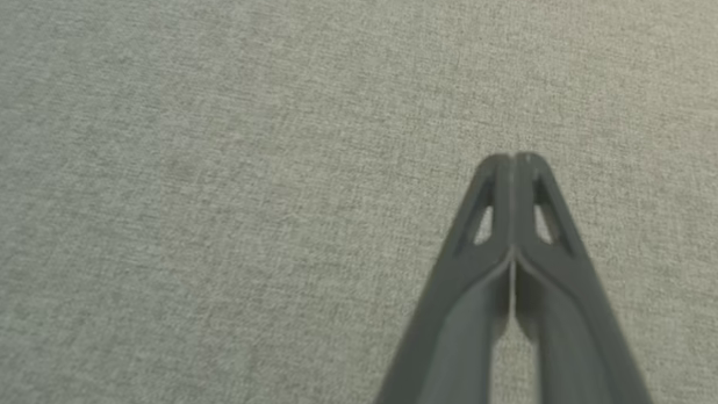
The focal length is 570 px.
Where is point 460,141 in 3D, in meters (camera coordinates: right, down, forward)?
(0.035, -0.021, 0.193)

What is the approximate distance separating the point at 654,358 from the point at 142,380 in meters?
0.14

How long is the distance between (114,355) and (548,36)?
7.41 inches

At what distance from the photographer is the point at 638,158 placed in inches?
7.46

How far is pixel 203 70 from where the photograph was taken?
0.21 meters

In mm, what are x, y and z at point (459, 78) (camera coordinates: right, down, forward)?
(38, -48, 211)

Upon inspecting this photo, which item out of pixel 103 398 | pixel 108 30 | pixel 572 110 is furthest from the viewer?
pixel 108 30

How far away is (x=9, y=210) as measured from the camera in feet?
0.59

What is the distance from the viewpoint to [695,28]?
0.24m

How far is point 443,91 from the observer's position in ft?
0.68

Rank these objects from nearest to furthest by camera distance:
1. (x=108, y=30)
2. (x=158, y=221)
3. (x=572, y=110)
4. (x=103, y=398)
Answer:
(x=103, y=398)
(x=158, y=221)
(x=572, y=110)
(x=108, y=30)

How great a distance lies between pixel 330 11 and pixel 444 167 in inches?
3.53

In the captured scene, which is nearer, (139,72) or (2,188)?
(2,188)

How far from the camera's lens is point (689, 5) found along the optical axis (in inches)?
9.77

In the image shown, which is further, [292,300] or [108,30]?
[108,30]

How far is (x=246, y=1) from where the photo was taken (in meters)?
0.23

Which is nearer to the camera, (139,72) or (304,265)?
(304,265)

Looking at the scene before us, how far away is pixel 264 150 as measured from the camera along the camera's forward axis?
0.19 metres

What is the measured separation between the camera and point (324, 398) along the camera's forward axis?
0.15 m

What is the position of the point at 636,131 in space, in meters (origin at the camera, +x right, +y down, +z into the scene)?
(0.104, -0.026, 0.197)

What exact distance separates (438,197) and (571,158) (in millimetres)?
51

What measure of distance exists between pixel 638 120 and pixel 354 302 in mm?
127

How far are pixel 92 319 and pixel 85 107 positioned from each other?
73 millimetres
